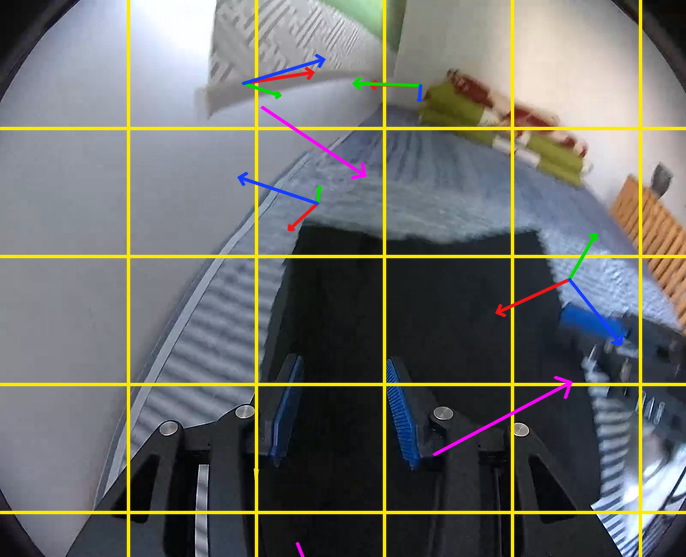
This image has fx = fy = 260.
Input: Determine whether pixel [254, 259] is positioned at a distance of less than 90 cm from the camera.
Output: Yes.
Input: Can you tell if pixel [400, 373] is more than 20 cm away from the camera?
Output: No.
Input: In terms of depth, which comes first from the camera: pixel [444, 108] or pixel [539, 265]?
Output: pixel [539, 265]
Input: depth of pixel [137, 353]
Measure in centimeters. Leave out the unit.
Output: 21.5
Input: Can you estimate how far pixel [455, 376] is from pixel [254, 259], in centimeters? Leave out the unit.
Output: 29.1
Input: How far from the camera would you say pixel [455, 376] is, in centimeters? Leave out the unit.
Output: 15.8
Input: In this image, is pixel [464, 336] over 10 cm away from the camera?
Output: Yes.
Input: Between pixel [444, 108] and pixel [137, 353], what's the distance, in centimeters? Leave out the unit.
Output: 139.4
